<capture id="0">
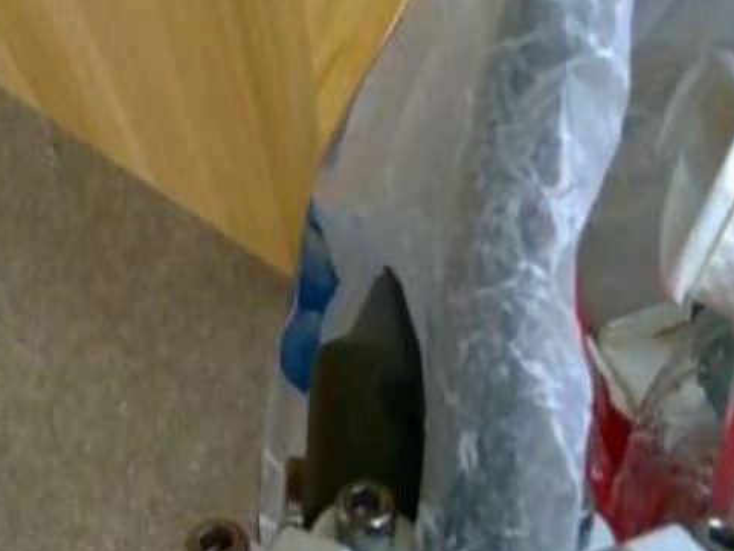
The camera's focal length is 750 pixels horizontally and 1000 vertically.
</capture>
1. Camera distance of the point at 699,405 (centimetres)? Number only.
14
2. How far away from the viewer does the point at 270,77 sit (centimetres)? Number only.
30
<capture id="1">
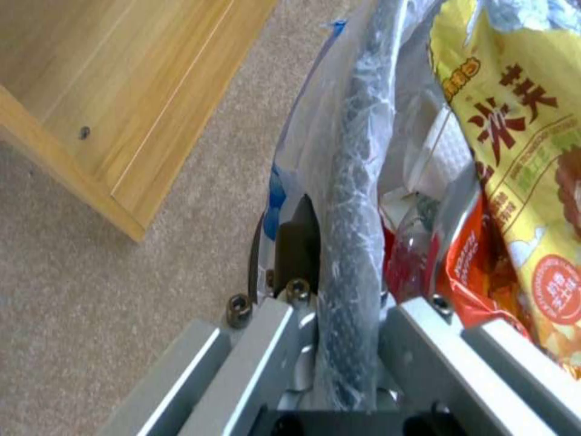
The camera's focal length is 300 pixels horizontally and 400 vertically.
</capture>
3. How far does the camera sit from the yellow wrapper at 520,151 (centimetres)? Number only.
10
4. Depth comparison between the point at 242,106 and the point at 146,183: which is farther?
point at 242,106
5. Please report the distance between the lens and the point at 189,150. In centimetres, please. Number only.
45
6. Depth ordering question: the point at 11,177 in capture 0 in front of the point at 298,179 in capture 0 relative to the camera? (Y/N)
N
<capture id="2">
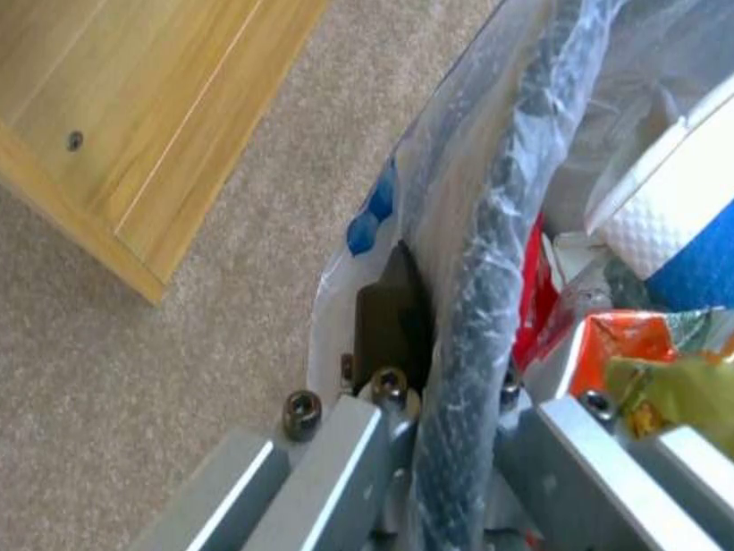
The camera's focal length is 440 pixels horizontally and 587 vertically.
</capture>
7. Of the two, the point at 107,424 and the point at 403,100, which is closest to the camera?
point at 107,424
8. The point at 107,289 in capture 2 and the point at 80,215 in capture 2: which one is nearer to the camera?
point at 80,215 in capture 2
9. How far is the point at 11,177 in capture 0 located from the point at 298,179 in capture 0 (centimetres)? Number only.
23
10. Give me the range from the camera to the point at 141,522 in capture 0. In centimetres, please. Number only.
40
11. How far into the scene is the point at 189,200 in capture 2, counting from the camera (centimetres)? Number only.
41
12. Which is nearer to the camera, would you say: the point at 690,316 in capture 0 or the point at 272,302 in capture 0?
point at 690,316 in capture 0
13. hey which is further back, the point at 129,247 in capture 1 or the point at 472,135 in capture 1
point at 129,247 in capture 1
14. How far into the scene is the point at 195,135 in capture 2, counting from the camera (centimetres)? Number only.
38
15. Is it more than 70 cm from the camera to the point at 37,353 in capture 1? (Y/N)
N
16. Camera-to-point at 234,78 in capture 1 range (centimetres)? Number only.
49
